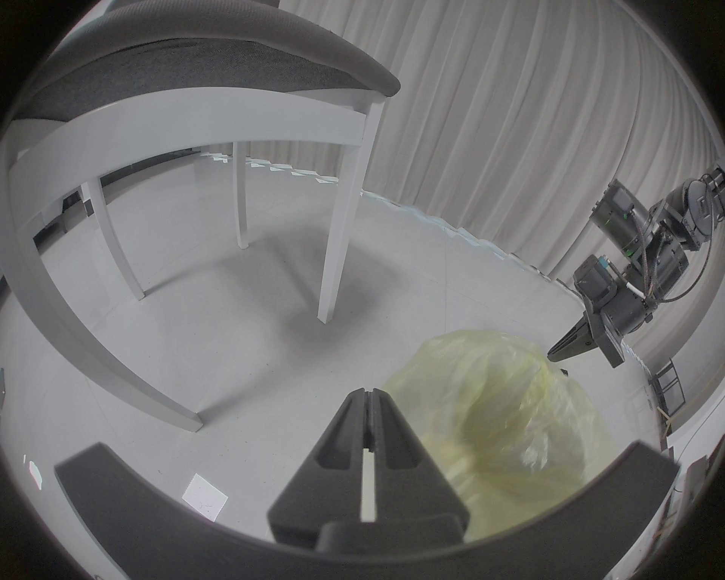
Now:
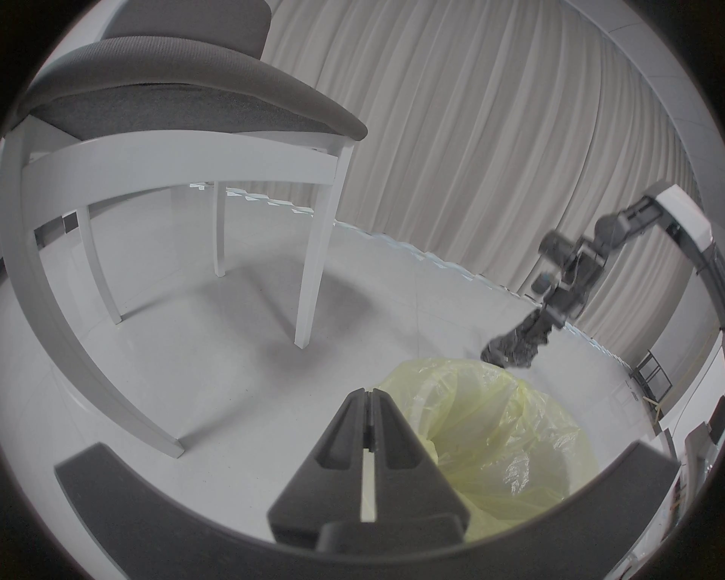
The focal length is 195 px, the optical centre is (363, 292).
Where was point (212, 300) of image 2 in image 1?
[235, 273]
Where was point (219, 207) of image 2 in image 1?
[239, 177]
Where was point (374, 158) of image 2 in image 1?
[404, 125]
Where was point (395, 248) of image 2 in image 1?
[424, 221]
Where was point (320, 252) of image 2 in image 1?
[346, 222]
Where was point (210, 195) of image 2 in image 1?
[232, 168]
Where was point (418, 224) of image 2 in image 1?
[449, 196]
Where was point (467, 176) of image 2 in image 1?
[503, 148]
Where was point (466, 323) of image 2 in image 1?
[495, 305]
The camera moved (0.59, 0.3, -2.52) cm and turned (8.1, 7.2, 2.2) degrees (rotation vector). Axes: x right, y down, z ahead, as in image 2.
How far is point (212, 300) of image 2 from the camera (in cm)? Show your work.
Match in image 1: (235, 273)
Lens distortion: too large to triangulate
Depth by eye ≈ 45.0 cm
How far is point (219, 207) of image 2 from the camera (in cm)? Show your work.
Match in image 1: (239, 177)
Lens distortion: too large to triangulate
Depth by eye ≈ 41.9 cm
